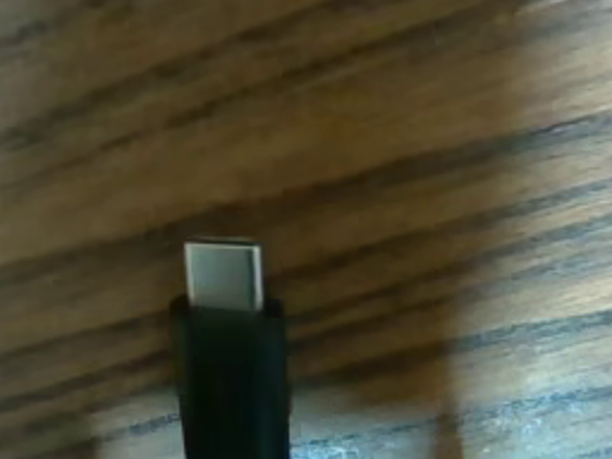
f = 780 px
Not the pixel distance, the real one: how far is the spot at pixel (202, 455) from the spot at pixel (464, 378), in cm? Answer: They're about 3.1 centimeters apart.
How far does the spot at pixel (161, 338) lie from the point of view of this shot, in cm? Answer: 8.7 centimeters or so.
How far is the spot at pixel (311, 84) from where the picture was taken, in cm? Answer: Roughly 7.8 centimeters from the viewpoint.
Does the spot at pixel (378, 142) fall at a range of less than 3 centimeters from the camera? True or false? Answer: false
